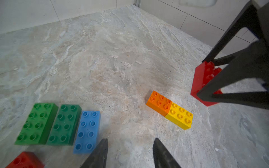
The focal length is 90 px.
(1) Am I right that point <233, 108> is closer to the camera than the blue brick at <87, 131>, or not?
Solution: No.
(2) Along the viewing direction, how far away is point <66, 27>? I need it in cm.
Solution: Roughly 33.6 centimetres.
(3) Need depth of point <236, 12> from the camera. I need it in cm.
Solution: Roughly 35.5 centimetres.
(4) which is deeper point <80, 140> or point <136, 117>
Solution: Point <136, 117>.
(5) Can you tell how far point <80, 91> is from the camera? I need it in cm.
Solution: Roughly 21.0 centimetres.
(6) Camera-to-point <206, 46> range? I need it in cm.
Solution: Roughly 39.0 centimetres.
